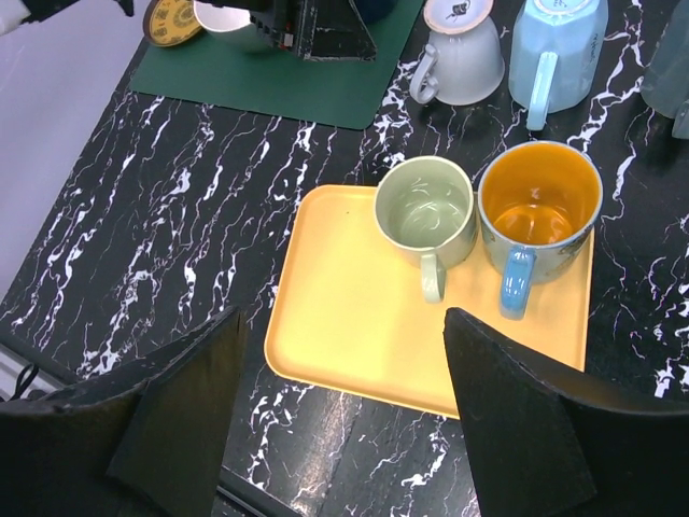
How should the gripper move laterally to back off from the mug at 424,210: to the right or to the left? Left
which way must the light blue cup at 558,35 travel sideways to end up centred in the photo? Left
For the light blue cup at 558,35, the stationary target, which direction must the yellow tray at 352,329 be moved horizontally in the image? Right
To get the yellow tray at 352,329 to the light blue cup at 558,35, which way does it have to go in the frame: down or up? Up
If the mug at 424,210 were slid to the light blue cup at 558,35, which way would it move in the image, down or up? Up
